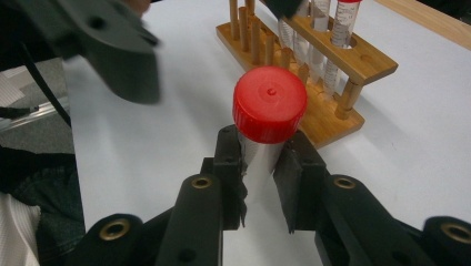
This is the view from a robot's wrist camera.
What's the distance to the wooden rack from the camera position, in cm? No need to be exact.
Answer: about 25 centimeters
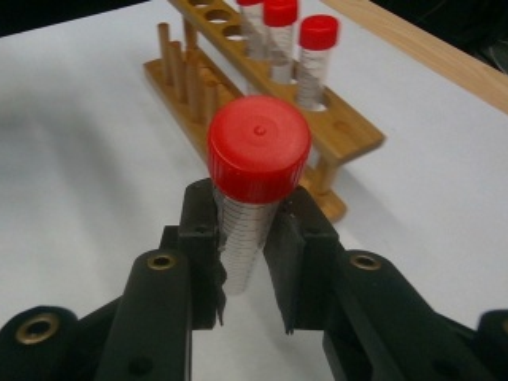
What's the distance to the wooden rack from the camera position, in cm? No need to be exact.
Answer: about 28 centimeters
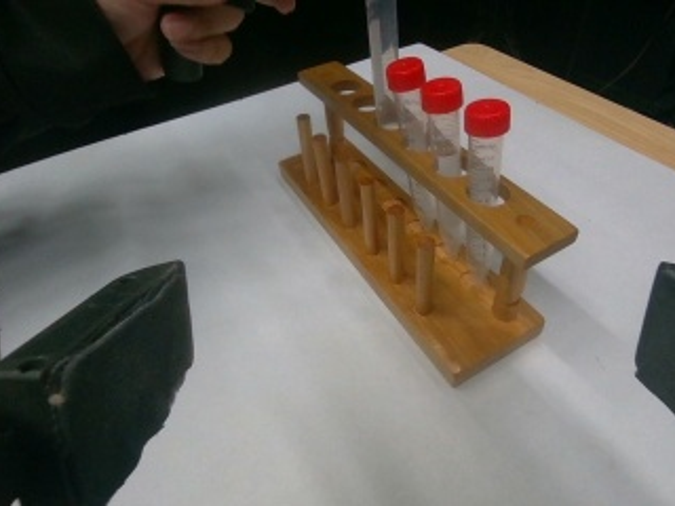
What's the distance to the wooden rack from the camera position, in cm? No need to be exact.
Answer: about 27 centimeters
